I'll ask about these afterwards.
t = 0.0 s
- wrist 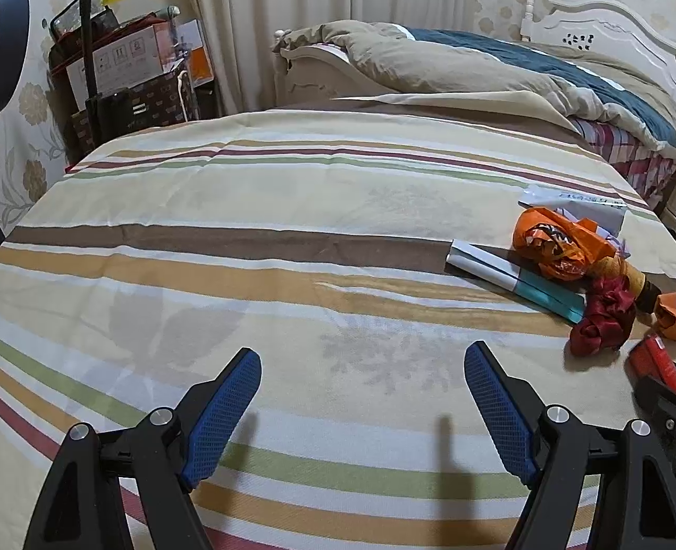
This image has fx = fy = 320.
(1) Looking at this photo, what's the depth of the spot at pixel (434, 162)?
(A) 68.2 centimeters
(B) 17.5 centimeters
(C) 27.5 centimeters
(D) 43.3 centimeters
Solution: (C) 27.5 centimeters
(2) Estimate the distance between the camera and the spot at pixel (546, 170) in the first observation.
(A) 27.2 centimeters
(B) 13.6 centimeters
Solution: (A) 27.2 centimeters
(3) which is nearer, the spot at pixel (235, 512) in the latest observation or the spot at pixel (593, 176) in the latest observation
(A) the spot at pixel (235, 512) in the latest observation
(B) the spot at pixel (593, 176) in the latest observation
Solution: (A) the spot at pixel (235, 512) in the latest observation
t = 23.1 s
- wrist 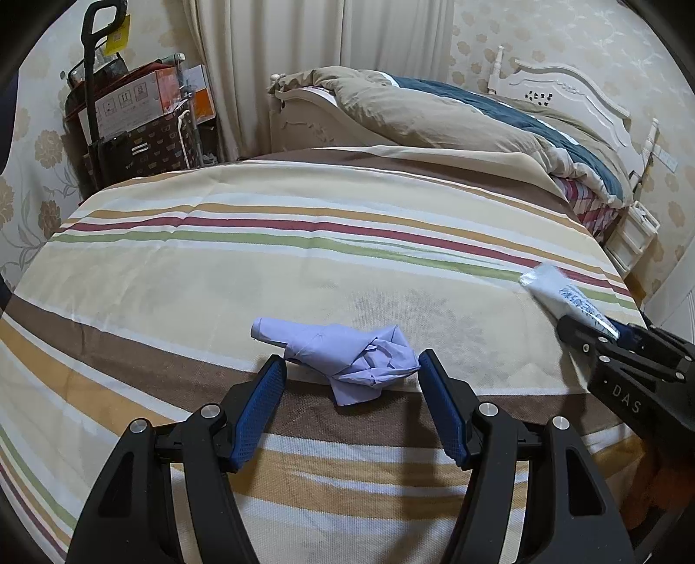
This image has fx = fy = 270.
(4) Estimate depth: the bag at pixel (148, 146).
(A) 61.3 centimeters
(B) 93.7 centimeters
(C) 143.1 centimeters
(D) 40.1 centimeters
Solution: (A) 61.3 centimeters
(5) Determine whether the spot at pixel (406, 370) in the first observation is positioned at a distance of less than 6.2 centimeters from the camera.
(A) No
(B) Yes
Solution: (A) No
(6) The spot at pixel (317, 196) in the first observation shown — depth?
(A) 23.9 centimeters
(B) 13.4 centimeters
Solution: (A) 23.9 centimeters
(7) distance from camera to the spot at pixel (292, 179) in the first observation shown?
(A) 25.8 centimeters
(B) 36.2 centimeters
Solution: (A) 25.8 centimeters
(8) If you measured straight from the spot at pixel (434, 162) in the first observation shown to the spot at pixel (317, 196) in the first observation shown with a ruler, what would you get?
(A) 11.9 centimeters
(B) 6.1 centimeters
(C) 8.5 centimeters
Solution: (A) 11.9 centimeters
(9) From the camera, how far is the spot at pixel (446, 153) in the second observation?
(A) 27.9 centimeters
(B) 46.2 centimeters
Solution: (A) 27.9 centimeters
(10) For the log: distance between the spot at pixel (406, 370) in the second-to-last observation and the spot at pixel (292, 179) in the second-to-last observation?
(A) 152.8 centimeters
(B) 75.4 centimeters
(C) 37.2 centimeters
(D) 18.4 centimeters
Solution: (D) 18.4 centimeters
